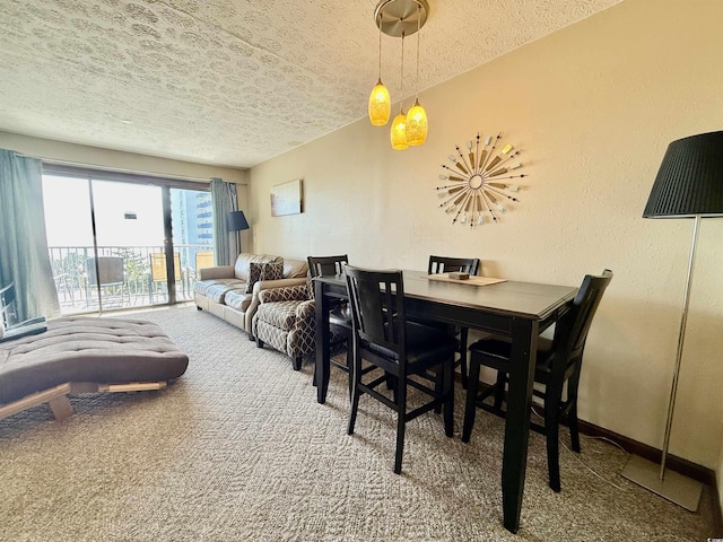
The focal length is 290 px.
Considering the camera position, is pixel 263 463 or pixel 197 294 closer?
pixel 263 463

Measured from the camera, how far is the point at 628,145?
1575mm

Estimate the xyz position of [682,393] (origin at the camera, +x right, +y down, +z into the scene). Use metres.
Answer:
(1.64, 0.63, 1.46)

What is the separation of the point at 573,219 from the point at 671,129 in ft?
1.90

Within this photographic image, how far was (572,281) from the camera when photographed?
1811mm

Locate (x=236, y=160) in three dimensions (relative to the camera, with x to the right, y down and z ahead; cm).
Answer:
(-215, -190, 492)

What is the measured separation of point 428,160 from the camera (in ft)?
8.31

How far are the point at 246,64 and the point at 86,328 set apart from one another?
250cm

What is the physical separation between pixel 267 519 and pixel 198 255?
5225 millimetres

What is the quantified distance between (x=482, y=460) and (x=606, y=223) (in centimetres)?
151

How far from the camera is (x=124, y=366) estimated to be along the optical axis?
1913 millimetres

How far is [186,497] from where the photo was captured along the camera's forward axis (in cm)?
126

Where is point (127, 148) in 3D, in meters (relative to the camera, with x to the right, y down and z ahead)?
(-3.44, -1.80, 4.19)

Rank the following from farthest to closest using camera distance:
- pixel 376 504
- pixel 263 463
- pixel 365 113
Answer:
1. pixel 365 113
2. pixel 263 463
3. pixel 376 504

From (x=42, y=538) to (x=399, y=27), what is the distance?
116 inches

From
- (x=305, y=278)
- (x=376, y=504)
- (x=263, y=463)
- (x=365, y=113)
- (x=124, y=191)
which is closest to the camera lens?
(x=376, y=504)

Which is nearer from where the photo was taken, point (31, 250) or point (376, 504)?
point (376, 504)

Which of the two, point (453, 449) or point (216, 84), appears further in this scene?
point (216, 84)

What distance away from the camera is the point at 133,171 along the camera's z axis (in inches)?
174

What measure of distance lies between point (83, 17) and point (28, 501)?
2.57 m

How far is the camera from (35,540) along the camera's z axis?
107 centimetres

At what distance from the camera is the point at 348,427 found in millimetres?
1723

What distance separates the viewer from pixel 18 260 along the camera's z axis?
3582 millimetres
